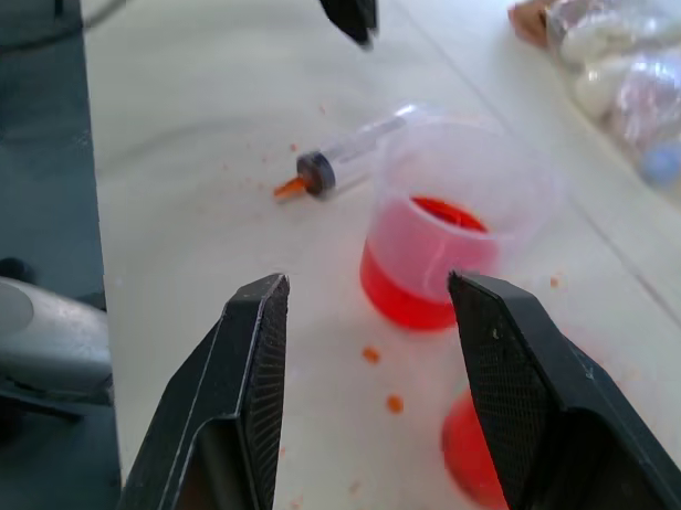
Please report the distance between the lens and the point at (184, 381).
[A] 6.4 centimeters [B] 23.0 centimeters [C] 12.2 centimeters [D] 43.6 centimeters
A
Between the point at (478, 113) and the point at (605, 388), which is at greater depth?
[A] the point at (605, 388) [B] the point at (478, 113)
B
What's the straight distance from the point at (398, 125) over to the point at (519, 358)?
[A] 33.8 centimeters [B] 58.6 centimeters
A
